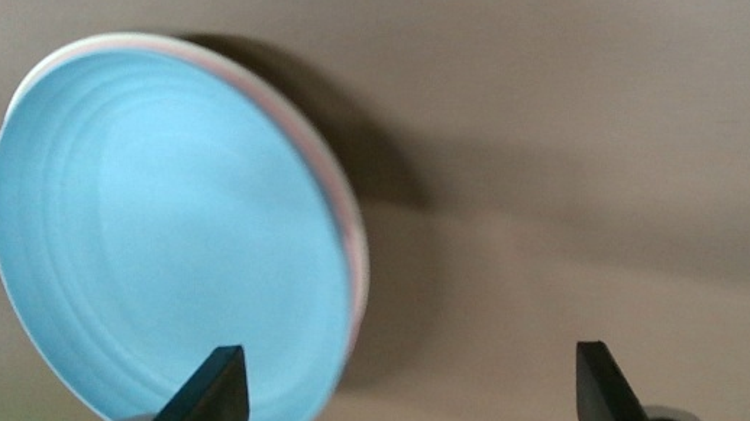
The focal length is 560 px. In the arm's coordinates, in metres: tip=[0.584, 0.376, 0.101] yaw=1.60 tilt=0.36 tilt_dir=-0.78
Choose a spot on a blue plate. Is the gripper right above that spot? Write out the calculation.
Blue plate: at (165, 230)
Where the gripper would land: (482, 202)
Gap right in the image ≈ -0.164 m
Gap up in the image ≈ -0.028 m
Image right, in the arm's axes = (cos(yaw), sin(yaw)) = (cos(1.60), sin(1.60)) = (-0.029, 1.000)
Image up, in the arm's axes = (-sin(yaw), cos(yaw)) = (-1.000, -0.029)
Move = gap right * image right + gap up * image up = -0.164 * (-0.029, 1.000) + (-0.028) * (-1.000, -0.029) = (0.033, -0.163) m
Target = tip + move = (0.584, 0.376) + (0.033, -0.163) = (0.617, 0.213) m
Distance to move = sqrt(0.033^2 + (-0.163)^2) = 0.166 m
Lined up (within 0.02 m)? 0.166 >= 0.02, so no
